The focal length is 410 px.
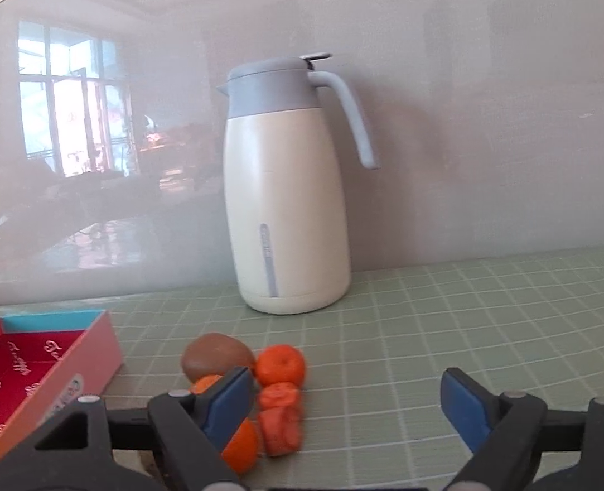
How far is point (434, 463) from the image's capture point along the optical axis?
214 mm

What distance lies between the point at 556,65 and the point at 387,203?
1.020ft

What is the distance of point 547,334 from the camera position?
32.2 centimetres

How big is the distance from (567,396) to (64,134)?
683mm

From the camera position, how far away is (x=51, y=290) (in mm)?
611

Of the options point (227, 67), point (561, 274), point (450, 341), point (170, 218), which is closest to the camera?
point (450, 341)

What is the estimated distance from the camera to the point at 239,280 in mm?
458

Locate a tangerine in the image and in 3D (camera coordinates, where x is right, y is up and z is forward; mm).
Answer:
(279, 365), at (-18, -86, 293)

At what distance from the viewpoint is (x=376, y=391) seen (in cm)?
29.3

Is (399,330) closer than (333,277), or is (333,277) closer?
(399,330)

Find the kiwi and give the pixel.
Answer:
(217, 354)

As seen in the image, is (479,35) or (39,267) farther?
(39,267)

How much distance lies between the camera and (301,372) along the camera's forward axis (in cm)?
29.6

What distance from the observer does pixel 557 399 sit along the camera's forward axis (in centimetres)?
23.9

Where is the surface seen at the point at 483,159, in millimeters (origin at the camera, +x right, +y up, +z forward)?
(232, 115, 497)

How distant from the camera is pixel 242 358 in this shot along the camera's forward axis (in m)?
0.30

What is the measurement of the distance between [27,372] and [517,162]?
64.5 cm

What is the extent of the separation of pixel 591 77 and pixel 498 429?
0.59 metres

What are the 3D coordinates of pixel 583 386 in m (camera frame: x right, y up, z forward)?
(0.207, -0.103, 0.244)
